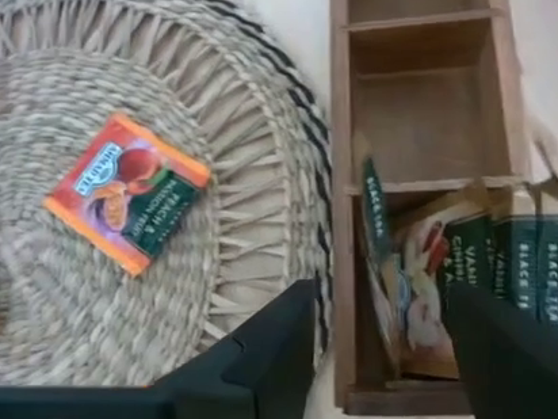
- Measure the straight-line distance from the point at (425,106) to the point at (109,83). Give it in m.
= 0.184
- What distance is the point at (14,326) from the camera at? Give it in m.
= 0.244
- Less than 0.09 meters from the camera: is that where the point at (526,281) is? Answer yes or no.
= No
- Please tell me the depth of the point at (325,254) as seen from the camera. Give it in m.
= 0.211
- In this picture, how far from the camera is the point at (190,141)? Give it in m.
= 0.249
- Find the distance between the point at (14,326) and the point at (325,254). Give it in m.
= 0.165
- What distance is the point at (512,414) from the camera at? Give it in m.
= 0.070
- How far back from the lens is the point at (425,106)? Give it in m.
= 0.215
